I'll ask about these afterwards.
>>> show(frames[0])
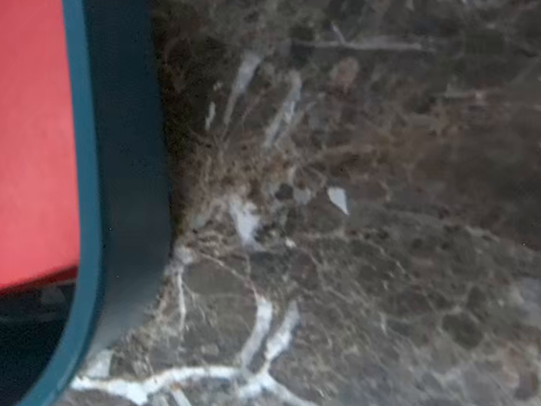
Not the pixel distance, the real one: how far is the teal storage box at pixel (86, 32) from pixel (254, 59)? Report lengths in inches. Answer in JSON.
{"value_in": 2.7}
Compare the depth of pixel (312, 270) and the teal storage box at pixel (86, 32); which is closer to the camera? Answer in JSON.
{"value": "teal storage box at pixel (86, 32)"}
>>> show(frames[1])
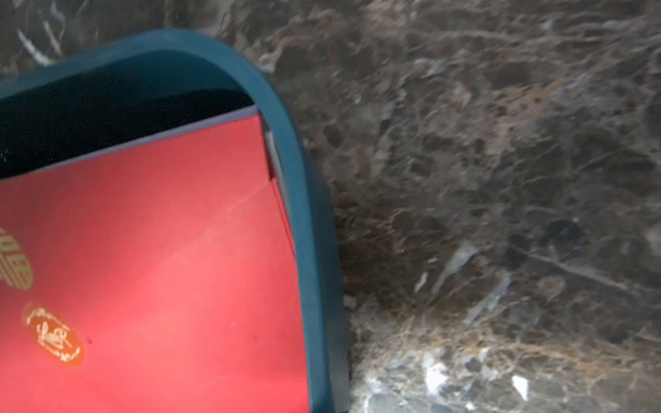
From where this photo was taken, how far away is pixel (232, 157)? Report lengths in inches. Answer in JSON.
{"value_in": 4.0}
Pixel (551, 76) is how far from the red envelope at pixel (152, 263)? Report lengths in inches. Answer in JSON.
{"value_in": 6.1}
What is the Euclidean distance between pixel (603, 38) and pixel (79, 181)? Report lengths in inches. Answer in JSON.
{"value_in": 7.3}
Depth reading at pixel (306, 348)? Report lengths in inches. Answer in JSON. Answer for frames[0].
{"value_in": 6.6}
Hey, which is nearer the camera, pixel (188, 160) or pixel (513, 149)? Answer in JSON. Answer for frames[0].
{"value": "pixel (513, 149)"}
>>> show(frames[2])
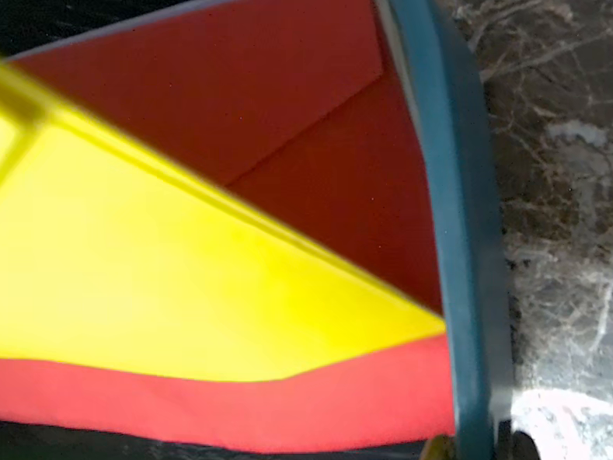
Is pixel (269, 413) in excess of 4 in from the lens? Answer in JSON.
{"value": true}
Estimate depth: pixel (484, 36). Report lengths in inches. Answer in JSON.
{"value_in": 5.3}
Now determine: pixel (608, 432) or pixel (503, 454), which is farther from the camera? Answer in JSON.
{"value": "pixel (608, 432)"}
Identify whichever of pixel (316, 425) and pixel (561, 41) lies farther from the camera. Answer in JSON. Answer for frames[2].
{"value": "pixel (316, 425)"}
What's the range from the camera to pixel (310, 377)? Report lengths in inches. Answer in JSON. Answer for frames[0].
{"value_in": 6.6}
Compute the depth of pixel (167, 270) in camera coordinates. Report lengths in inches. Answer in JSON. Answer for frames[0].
{"value_in": 7.0}
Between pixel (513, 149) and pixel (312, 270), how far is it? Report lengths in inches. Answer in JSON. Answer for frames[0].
{"value_in": 2.6}
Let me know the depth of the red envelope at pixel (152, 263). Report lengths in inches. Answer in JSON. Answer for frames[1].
{"value_in": 4.5}
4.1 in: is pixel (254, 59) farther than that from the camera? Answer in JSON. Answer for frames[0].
{"value": true}
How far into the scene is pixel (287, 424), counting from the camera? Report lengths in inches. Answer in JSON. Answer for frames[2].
{"value_in": 5.9}
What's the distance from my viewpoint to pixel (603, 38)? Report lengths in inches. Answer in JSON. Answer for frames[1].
{"value_in": 5.1}
